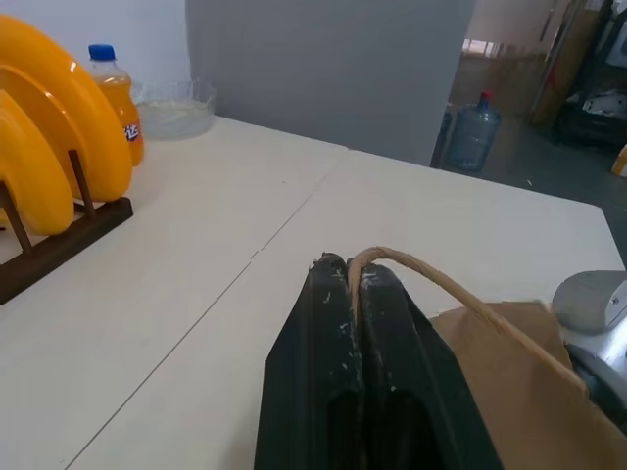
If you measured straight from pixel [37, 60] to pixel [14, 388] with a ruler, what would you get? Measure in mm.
Roughly 269 mm.
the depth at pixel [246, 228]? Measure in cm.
Roughly 46.8 cm.
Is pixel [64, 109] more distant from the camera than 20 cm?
Yes.
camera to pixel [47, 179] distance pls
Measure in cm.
Roughly 31.7 cm.
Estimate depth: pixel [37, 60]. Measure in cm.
Roughly 33.0 cm.
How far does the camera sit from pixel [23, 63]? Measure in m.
Roughly 0.335 m.
